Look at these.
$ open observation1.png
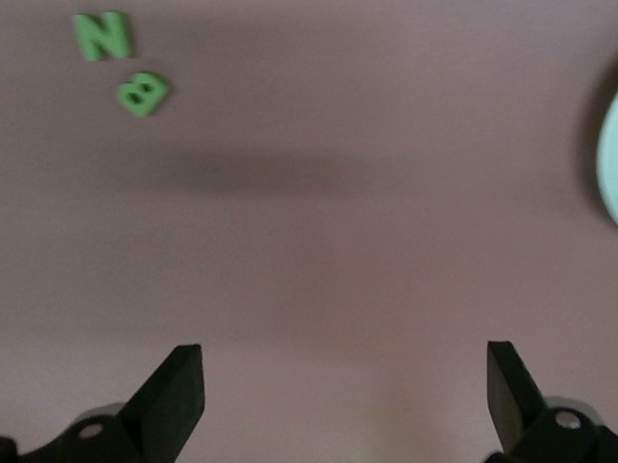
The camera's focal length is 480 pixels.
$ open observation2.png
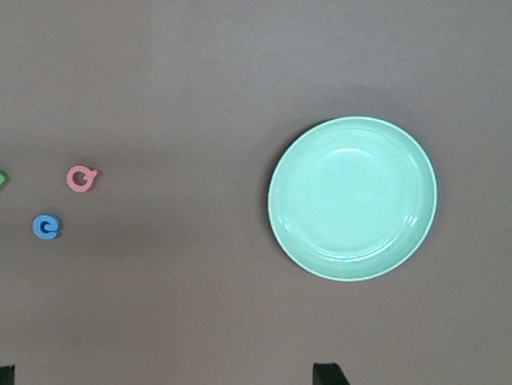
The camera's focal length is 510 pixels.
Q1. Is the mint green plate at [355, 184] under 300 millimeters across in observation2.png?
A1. yes

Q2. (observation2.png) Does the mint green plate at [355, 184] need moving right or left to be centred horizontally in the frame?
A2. left

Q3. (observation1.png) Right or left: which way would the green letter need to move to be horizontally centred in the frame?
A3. right

